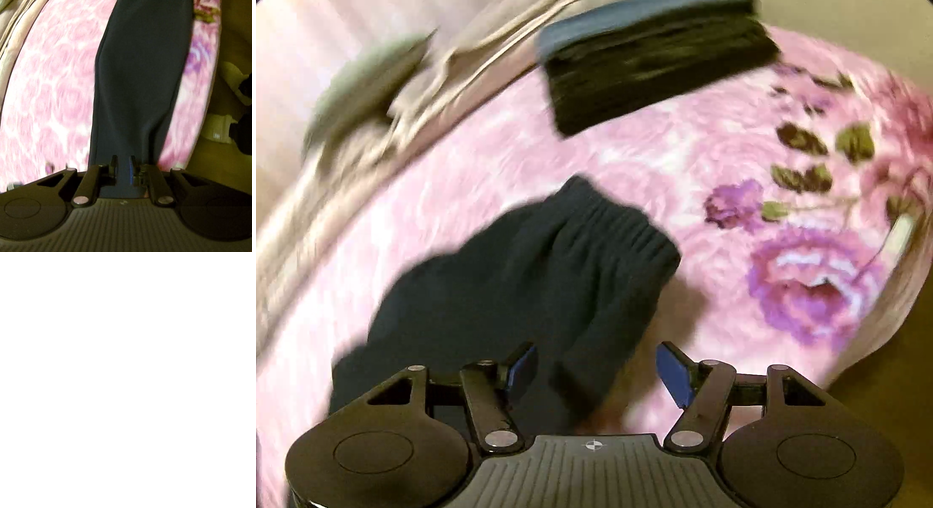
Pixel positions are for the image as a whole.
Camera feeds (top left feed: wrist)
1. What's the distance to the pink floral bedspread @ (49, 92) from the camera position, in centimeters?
34.8 centimeters.
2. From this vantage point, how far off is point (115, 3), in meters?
0.286 meters.
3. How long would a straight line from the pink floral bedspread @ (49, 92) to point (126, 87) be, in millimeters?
233 millimeters.
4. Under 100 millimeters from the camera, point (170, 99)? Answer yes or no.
No.
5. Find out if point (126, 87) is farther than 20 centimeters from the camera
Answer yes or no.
Yes.
